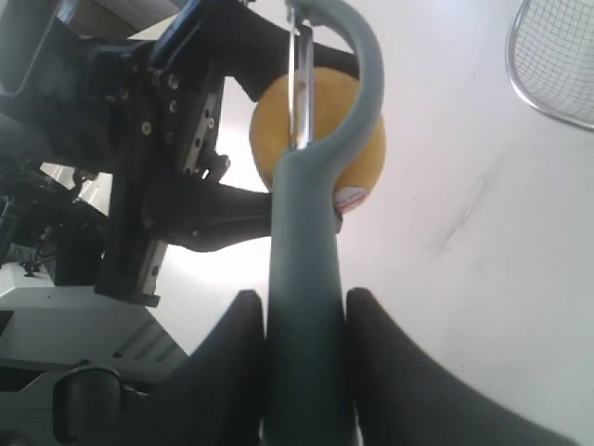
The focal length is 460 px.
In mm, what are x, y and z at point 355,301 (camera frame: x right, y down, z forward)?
(14, 22, 105)

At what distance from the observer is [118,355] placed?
143.2 centimetres

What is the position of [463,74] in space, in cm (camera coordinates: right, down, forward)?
(16.9, -13.0, 46.5)

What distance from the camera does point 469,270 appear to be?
1.201ft

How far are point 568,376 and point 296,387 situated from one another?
27.0cm

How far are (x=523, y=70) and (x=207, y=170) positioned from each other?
0.954 feet

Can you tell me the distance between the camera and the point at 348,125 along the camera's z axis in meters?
0.13

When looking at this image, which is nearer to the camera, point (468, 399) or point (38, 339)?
point (468, 399)

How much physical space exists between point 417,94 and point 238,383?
18.32 inches

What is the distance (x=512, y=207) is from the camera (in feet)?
1.20

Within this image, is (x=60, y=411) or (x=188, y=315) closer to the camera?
(x=60, y=411)

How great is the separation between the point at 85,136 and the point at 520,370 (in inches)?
11.90

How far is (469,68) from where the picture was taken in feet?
1.52

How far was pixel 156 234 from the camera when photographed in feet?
0.68

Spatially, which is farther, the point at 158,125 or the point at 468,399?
the point at 158,125

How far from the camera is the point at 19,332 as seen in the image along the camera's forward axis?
4.217 ft

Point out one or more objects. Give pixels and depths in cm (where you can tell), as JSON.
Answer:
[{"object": "small sticker", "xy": [350, 196]}, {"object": "peeler", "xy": [305, 251], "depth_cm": 10.9}]

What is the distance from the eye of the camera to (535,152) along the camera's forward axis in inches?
14.64
